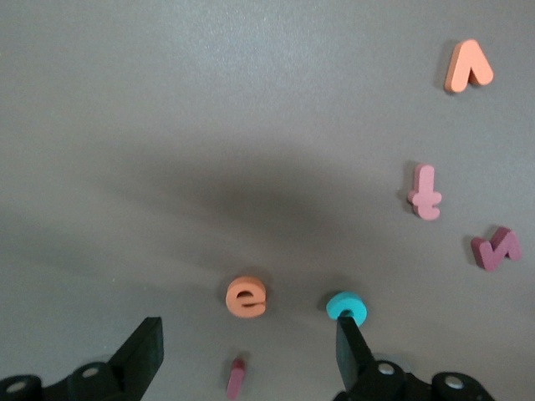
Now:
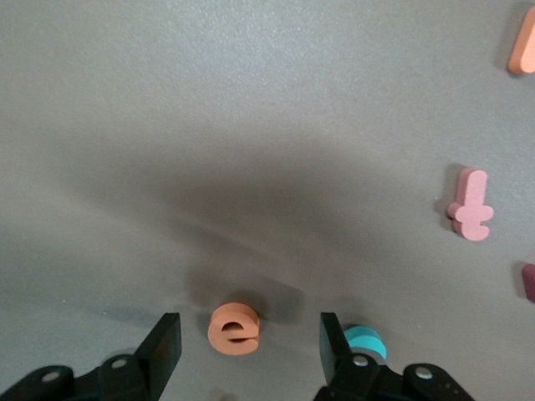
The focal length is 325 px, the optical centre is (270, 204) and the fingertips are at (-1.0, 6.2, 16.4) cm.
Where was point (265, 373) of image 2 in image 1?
[272, 333]
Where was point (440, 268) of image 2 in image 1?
[405, 243]
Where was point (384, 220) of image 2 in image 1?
[359, 208]
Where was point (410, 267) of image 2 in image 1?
[382, 244]
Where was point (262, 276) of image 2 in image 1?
[266, 255]
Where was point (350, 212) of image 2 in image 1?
[333, 203]
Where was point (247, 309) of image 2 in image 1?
[256, 280]
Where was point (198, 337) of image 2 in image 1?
[217, 304]
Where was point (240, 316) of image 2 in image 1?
[251, 286]
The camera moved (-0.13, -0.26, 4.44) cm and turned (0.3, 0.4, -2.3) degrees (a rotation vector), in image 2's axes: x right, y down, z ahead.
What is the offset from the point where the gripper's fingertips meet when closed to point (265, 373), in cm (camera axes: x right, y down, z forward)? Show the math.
In image 1: (272, 333)
Lens distortion: small
Without the rotation = (272, 333) rotated by (-0.3, -0.4, 2.3) degrees = (265, 335)
Parallax in y = 335 − 373 = -38 px
Pixels from centre = 335 − 204 = 131 px
Depth = (focal length × move down − pixels from centre × move ahead) ÷ parallax = (325 × (-0.26) − 131 × 4.44) ÷ (-38) = (-84.5 − 581.64) ÷ (-38) = -666.14 ÷ (-38) = 17.5 cm
Right of the camera = (x − centre x) × depth ÷ focal length = (265 − 270) × 17.5 ÷ 325 = -0.3 cm
Down from the camera = (y − centre y) × depth ÷ focal length = (373 − 204) × 17.5 ÷ 325 = 9.1 cm
From the fingertips = (right, down, depth) − fingertips = (-0.3, 9.1, 17.5) − (-1.0, 6.2, 16.4) = (0.7, 2.9, 1.1) cm
Would closing now pinch that exact spot? no
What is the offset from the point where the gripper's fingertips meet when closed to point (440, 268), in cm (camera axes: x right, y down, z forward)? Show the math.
In image 1: (405, 243)
Lens distortion: small
Without the rotation = (405, 243) rotated by (-0.3, -0.4, 2.3) degrees = (401, 250)
Parallax in x = 401 − 440 = -39 px
Pixels from centre = 401 − 270 = 131 px
Depth = (focal length × move right − pixels from centre × move ahead) ÷ parallax = (325 × (-0.13) − 131 × 4.44) ÷ (-39) = (-42.25 − 581.64) ÷ (-39) = -623.89 ÷ (-39) = 16.0 cm
Right of the camera = (x − centre x) × depth ÷ focal length = (440 − 270) × 16.0 ÷ 325 = 8.4 cm
Down from the camera = (y − centre y) × depth ÷ focal length = (268 − 204) × 16.0 ÷ 325 = 3.2 cm
From the fingertips = (right, down, depth) − fingertips = (8.4, 3.2, 16.0) − (-1.0, 6.2, 16.4) = (9.4, -3.0, -0.4) cm
Would closing now pinch that exact spot? no
